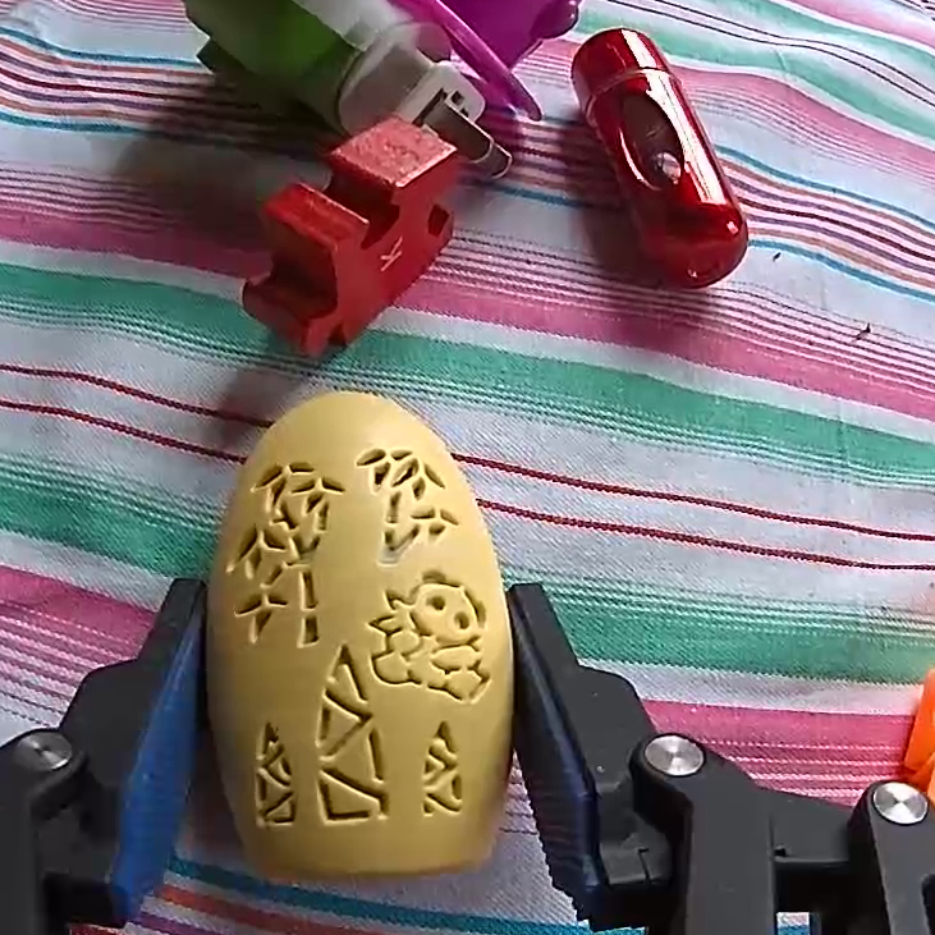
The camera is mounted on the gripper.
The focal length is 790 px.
A grasp on the yellow carved egg at pixel (360, 655) requires a jaw opening of about 4.1 cm.
Measured from the camera, the closer of the yellow carved egg at pixel (360, 655) and the red block at pixel (347, 244) is the yellow carved egg.
The distance from the camera to the red capsule at pixel (665, 169) is 15.4 cm.
